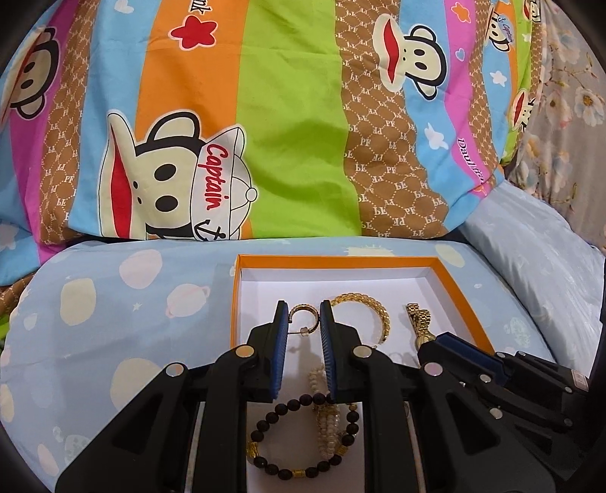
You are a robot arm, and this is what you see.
Operator: How far does the camera sit from the spot at <207, 99>? Tell me briefly.
Robot: Maybe 0.227 m.
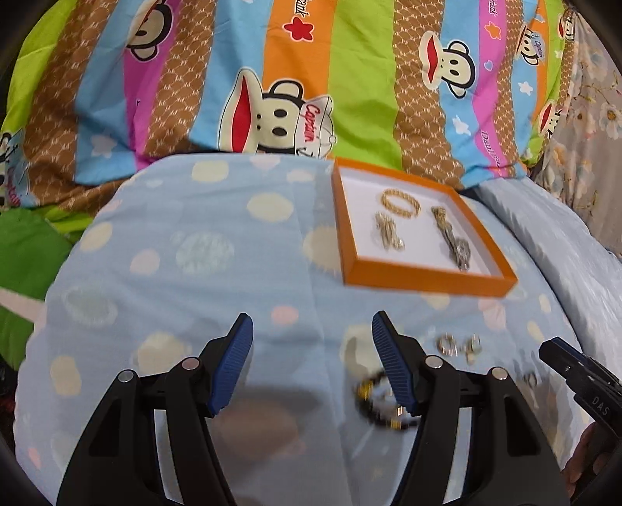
Operator: How far does the camera sit from the spot at <492, 295>? Tell me briefly.
Robot: Maybe 0.206 m.
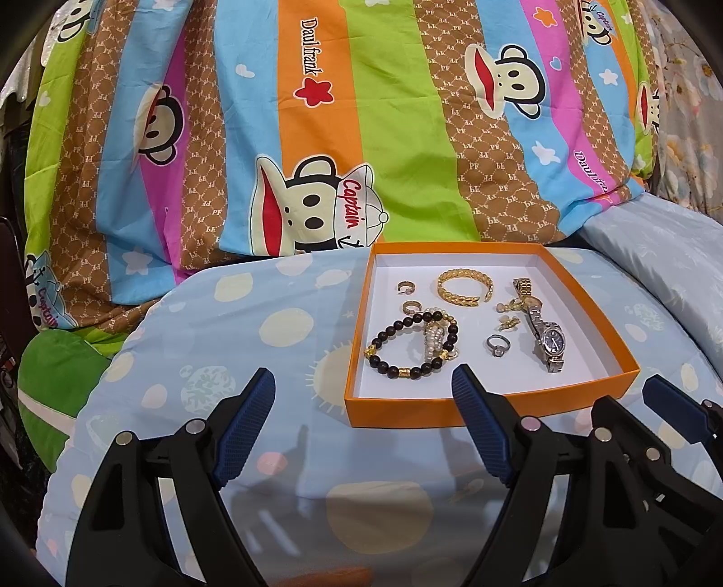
Operator: How far does the camera sit from the spot at <253, 167>? Tell me briefly.
Robot: Maybe 0.389 m.
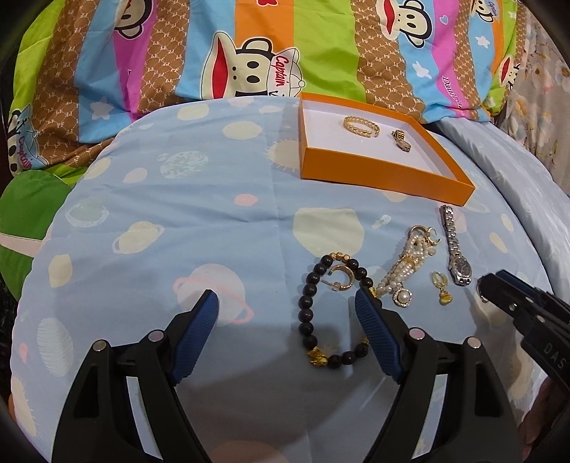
Operator: How far does the camera sit from the spot at <454, 232>? Tell me briefly.
Robot: Maybe 0.165 m.
